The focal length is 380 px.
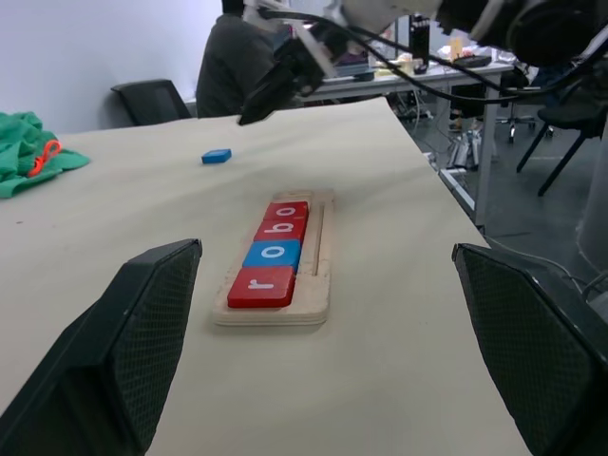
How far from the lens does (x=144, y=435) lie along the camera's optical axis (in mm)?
66

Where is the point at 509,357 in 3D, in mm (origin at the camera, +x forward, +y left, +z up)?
(75, -42, -26)

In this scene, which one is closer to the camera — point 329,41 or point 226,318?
point 226,318

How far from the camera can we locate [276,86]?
35.8cm

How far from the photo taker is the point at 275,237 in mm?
238

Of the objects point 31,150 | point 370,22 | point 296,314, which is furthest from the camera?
point 31,150

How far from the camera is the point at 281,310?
179 mm

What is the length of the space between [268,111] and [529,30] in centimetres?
23.5

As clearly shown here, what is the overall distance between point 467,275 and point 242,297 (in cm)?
11.6

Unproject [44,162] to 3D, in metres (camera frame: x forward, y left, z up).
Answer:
(0.507, 0.352, 0.093)

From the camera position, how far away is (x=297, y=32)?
32.7cm

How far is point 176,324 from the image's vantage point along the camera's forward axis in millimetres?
81

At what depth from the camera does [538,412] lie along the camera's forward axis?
0.218ft

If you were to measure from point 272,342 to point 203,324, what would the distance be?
1.54 inches

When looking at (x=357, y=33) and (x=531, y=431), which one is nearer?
(x=531, y=431)

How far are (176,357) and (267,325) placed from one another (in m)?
0.10

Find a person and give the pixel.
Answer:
(237, 66)

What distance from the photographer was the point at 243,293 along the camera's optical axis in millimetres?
187
